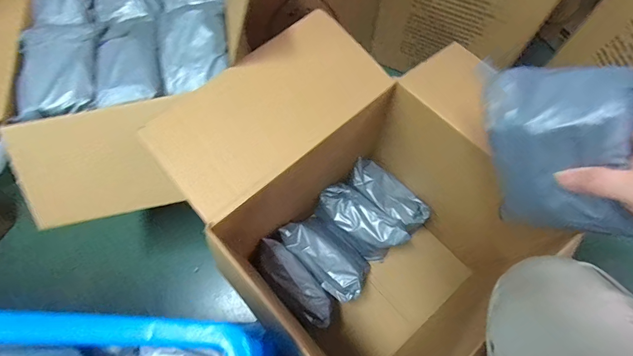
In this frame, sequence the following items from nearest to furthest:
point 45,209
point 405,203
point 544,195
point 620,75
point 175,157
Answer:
point 620,75 → point 544,195 → point 175,157 → point 45,209 → point 405,203

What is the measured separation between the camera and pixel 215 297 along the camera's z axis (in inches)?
31.93

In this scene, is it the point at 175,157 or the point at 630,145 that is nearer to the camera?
the point at 630,145

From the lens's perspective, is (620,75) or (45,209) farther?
(45,209)

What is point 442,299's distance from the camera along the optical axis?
0.779 m

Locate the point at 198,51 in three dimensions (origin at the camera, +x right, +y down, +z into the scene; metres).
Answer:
(-0.184, -0.197, 0.545)

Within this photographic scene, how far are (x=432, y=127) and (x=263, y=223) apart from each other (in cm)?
35.3

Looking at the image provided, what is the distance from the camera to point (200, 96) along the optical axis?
1.660 ft

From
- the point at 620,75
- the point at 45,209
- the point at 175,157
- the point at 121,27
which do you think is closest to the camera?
the point at 620,75

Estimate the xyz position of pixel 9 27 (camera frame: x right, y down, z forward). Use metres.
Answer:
(-0.506, -0.248, 0.577)

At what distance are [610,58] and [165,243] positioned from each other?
3.454 ft

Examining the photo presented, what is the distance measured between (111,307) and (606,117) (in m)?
0.967

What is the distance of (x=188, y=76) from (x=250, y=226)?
0.286 m

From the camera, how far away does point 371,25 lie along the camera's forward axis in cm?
87.9

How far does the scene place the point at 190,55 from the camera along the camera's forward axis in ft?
1.792

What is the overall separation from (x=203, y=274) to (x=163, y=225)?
15.0cm

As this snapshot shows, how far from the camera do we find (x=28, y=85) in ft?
1.720

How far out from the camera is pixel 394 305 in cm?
76.8

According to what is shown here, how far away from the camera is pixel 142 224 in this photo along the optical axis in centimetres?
83.9

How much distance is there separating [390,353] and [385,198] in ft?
1.046

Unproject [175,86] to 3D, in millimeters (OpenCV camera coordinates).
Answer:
(-219, -142, 544)

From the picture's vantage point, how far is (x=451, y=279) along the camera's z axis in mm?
789

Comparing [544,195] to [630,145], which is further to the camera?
[544,195]
